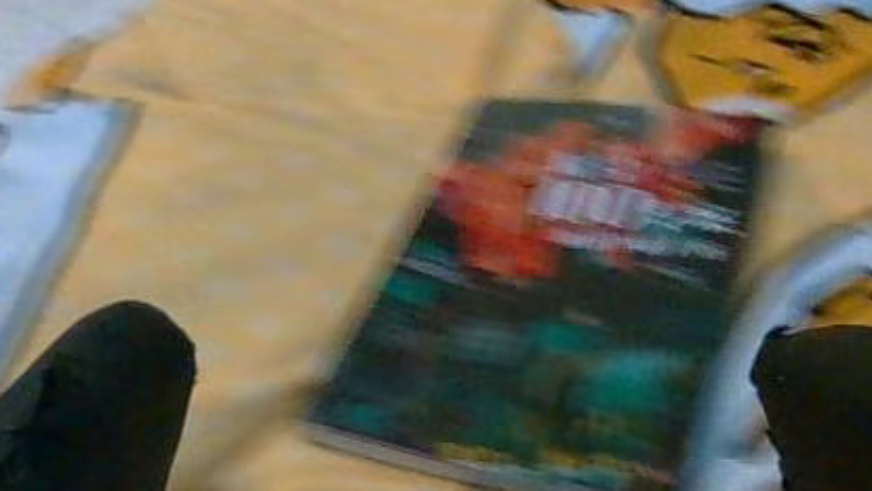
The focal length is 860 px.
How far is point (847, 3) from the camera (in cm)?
46.1
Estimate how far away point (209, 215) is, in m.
0.374
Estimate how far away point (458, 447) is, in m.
0.295
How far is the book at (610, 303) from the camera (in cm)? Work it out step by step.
Real size ≈ 13.4 cm
Edges: (398, 255), (727, 330)
Size in pixels = √((727 - 398)² + (330 - 255)²) = 337 px
Distance from the camera = focal length · real size / size in pixels = 860 · 13.4 / 337 = 34.2 cm
